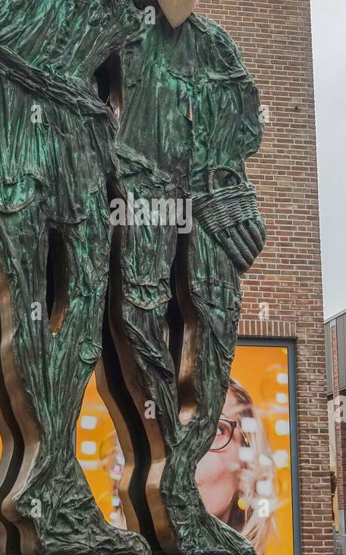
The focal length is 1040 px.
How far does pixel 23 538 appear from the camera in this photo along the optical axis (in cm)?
447

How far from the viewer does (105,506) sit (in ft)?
36.2

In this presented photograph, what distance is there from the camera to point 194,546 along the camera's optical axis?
15.6ft

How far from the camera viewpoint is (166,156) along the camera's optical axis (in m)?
5.12

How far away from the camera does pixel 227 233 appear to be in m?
5.16

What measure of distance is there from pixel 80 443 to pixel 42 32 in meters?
7.03

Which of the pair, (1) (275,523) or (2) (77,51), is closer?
(2) (77,51)

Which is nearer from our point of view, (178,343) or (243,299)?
(178,343)

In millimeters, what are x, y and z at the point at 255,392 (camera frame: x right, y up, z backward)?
(938, -1309, -11931)

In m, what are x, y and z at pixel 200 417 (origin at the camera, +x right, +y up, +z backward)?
(0.13, -0.66, -4.97)

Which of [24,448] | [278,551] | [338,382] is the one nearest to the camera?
[24,448]

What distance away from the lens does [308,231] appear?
1245cm

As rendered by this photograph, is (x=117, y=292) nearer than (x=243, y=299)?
Yes

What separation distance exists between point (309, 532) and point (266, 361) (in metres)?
1.96

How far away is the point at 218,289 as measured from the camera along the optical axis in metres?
5.12

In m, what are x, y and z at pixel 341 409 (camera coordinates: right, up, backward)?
(4.71, -3.68, -29.39)

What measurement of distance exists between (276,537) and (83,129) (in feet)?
26.0

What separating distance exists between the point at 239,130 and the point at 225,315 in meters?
0.96

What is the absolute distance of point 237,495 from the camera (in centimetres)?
1165

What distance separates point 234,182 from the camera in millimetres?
5254

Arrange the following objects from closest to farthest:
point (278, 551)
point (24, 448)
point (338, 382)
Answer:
point (24, 448) < point (278, 551) < point (338, 382)

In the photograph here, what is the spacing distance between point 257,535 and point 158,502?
718 centimetres

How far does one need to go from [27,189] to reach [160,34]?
1195 millimetres
